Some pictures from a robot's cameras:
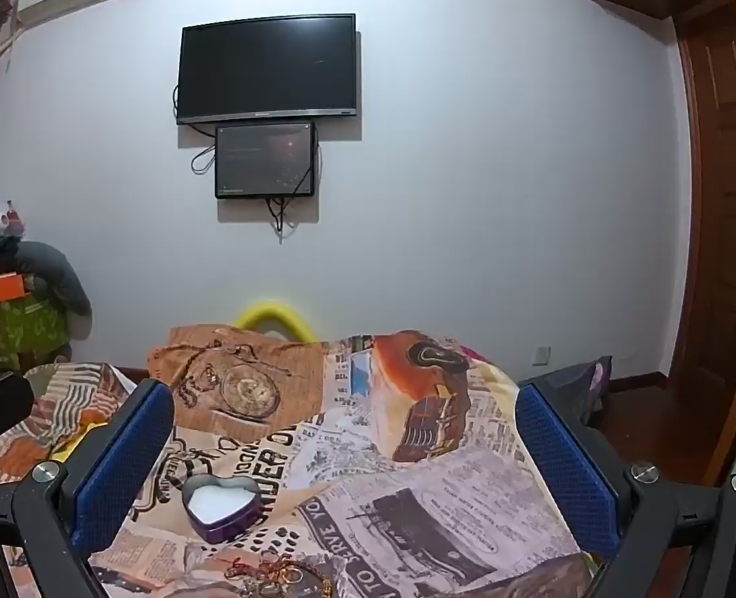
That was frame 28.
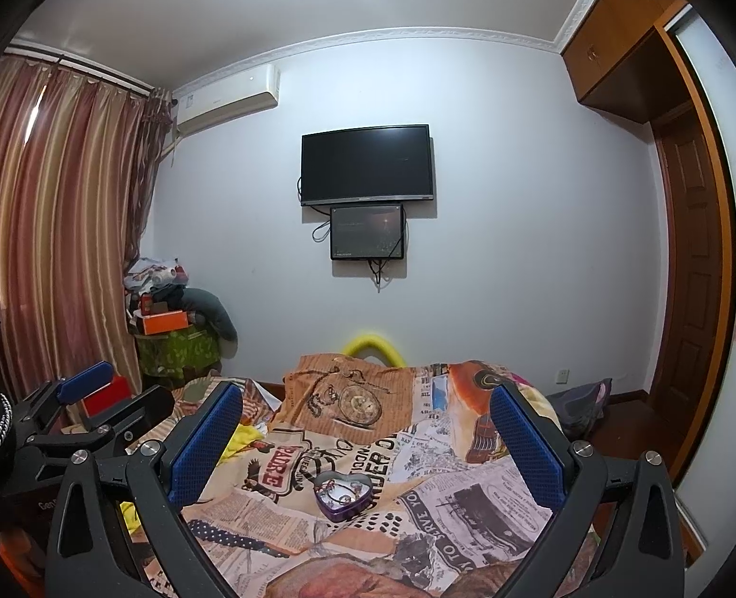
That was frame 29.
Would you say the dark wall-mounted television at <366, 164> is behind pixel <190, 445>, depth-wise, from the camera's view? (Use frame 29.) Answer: Yes
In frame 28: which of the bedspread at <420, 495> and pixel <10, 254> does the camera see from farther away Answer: pixel <10, 254>
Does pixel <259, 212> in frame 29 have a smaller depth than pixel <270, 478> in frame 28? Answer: No
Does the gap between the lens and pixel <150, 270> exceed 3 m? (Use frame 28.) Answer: No
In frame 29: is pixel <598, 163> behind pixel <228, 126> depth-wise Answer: No
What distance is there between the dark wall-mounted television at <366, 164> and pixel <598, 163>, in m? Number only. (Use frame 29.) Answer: 1.46
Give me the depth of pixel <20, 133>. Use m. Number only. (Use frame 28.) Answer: 1.35
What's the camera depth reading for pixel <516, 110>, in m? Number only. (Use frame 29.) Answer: 1.31
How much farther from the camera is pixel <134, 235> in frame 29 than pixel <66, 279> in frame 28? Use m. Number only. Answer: 0.21
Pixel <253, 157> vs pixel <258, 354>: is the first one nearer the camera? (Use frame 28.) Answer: No
